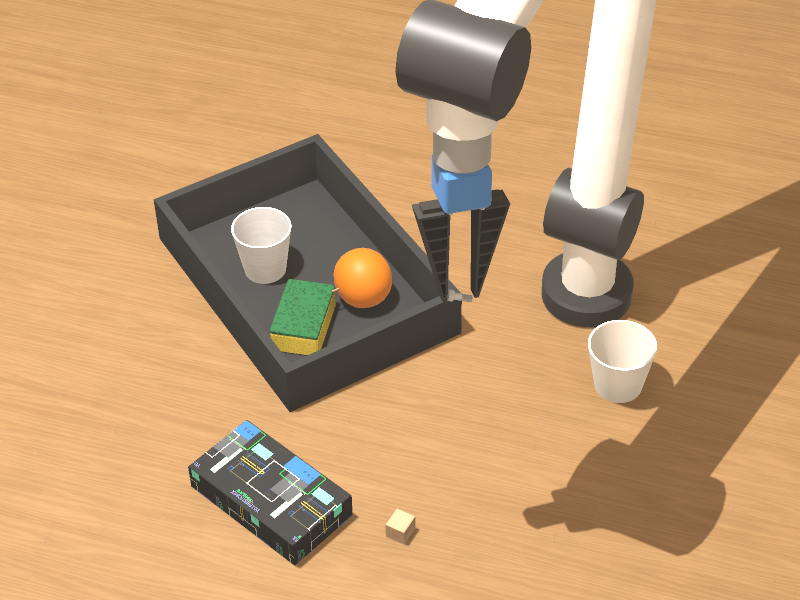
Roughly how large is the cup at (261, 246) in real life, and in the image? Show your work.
Actual size ~ 10.4 cm
Opposite edges: (261, 207), (261, 283)
Size in the image = 283 - 207 = 76 px
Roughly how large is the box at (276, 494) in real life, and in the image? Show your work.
Actual size ~ 18.4 cm
Opposite edges: (213, 446), (328, 534)
Size in the image = sqrt((328 - 213)**2 + (534 - 446)**2) = 145 px
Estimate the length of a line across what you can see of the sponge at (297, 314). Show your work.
Actual size ~ 7.0 cm
Opposite edges: (278, 308), (328, 325)
Size in the image = sqrt((328 - 278)**2 + (325 - 308)**2) = 53 px
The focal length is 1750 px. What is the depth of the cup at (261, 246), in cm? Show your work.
Depth = focal length * actual size / size in the image = 1750 * 10.4 / 76 = 239.5 cm
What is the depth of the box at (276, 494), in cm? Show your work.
Depth = focal length * actual size / size in the image = 1750 * 18.4 / 145 = 222.1 cm
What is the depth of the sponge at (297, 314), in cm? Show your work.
Depth = focal length * actual size / size in the image = 1750 * 7.0 / 53 = 231.1 cm
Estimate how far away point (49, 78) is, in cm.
272.3
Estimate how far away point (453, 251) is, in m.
2.44
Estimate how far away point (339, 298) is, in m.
2.37
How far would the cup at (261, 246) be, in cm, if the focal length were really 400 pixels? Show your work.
Depth = focal length * actual size / size in the image = 400 * 10.4 / 76 = 54.7 cm
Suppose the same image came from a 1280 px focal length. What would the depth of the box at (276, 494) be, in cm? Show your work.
Depth = focal length * actual size / size in the image = 1280 * 18.4 / 145 = 162.4 cm
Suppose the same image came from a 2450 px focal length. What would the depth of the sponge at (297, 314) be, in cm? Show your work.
Depth = focal length * actual size / size in the image = 2450 * 7.0 / 53 = 323.6 cm
